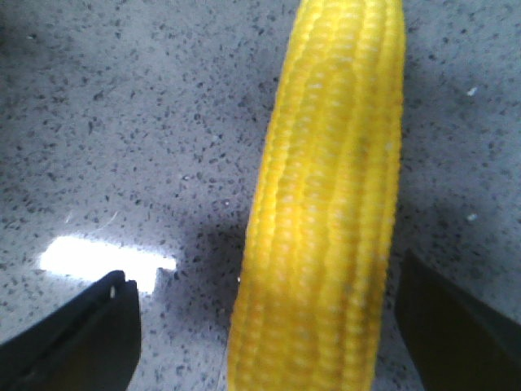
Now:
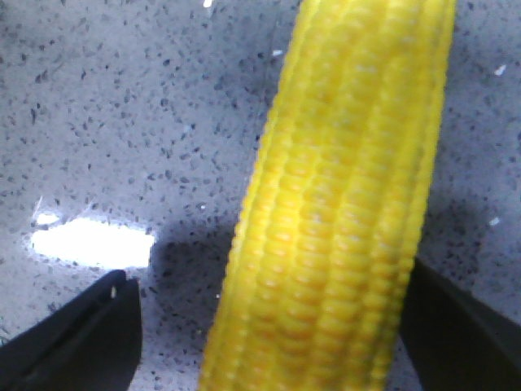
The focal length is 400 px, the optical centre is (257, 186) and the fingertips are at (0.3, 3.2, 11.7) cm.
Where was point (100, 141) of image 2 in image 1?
[144, 148]
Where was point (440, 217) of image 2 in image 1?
[426, 212]
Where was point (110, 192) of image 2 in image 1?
[151, 190]
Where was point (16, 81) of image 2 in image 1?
[78, 99]
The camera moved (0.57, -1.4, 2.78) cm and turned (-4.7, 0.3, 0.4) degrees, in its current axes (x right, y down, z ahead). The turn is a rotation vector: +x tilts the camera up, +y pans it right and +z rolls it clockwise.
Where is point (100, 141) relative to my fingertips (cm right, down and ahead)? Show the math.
In image 1: (144, 148)
Lens distortion: small
Without the rotation = (144, 148) rotated by (4.7, -0.3, -0.4) degrees = (140, 115)
Shift in x = 140 - 100 = 40 px
Pixels from centre = 140 - 257 = -117 px
Depth = (focal length × move right - pixels from centre × move ahead) / shift = (400 × 0.57 - (-117) × 2.78) / 40 = (228 - (-325.26)) / 40 = 553.26 / 40 = 13.8 cm
Right of the camera = (x - centre x) × depth / focal length = (100 - 257) × 13.8 / 400 = -5.4 cm
Down from the camera = (y - centre y) × depth / focal length = (141 - 186) × 13.8 / 400 = -1.6 cm
Offset = (right, down, depth) - fingertips = (-5.4, -1.6, 13.8) - (0.3, 3.2, 11.7) = (-5.7, -4.8, 2.1) cm
If I closed now, would that point be between the fingertips? no
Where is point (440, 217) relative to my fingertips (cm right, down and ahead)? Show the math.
In image 1: (426, 212)
Lens distortion: small
Without the rotation = (426, 212) rotated by (4.7, -0.3, -0.4) degrees = (423, 178)
Shift in y = 178 - 217 = -39 px
Pixels from centre = 178 - 186 = -8 px
Depth = (focal length × move down - pixels from centre × move ahead) / shift = (400 × (-1.4) - (-8) × 2.78) / (-39) = (-560 - (-22.24)) / (-39) = -537.76 / (-39) = 13.8 cm
Right of the camera = (x - centre x) × depth / focal length = (440 - 257) × 13.8 / 400 = 6.3 cm
Down from the camera = (y - centre y) × depth / focal length = (217 - 186) × 13.8 / 400 = 1.1 cm
Offset = (right, down, depth) - fingertips = (6.3, 1.1, 13.8) - (0.3, 3.2, 11.7) = (6.0, -2.1, 2.1) cm
If I closed now, would that point be between the fingertips? no
